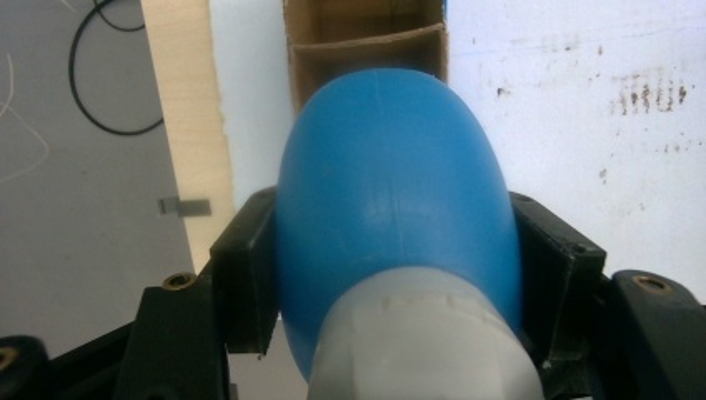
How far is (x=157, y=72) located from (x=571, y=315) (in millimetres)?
473

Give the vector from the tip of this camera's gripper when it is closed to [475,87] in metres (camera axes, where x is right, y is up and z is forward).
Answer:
(0.119, 0.126, 0.266)

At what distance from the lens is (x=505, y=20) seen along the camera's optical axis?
14.30 inches

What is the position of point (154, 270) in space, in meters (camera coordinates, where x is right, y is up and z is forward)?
(-0.666, -0.235, 1.201)

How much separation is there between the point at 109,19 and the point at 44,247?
2.580ft

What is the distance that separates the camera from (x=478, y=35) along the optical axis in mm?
368

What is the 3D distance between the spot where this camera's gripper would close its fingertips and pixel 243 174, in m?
0.35

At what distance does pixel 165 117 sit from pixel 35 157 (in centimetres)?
105.5

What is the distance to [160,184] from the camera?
1.12 m

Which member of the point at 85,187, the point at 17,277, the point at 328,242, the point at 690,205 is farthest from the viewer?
the point at 17,277

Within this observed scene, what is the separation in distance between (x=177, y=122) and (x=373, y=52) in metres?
0.29

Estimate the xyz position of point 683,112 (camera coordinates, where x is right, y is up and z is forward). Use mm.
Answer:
(340, 90, 369)

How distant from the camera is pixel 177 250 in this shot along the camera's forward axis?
1172mm

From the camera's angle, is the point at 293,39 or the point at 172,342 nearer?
the point at 172,342

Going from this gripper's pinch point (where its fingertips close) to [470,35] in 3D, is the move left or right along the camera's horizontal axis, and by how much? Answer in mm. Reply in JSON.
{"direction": "right", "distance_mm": 110}

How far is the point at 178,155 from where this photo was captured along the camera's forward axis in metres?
0.44

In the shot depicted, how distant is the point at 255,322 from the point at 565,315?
6.6cm

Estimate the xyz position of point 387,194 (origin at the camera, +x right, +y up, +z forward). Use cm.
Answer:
(0.7, 0.1, 7.6)

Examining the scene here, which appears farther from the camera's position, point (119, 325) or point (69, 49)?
point (119, 325)

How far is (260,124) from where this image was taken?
0.41 m

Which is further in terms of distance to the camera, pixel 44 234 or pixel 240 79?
pixel 44 234

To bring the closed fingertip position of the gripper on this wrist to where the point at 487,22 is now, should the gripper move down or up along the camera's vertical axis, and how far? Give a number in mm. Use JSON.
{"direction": "up", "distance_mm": 188}

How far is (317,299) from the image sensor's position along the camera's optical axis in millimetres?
77

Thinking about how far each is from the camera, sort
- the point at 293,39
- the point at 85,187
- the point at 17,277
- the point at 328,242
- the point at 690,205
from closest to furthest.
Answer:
the point at 328,242, the point at 293,39, the point at 690,205, the point at 85,187, the point at 17,277

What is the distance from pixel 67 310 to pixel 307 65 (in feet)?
4.92

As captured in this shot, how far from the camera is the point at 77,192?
45.52 inches

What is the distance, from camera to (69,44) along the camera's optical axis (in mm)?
1053
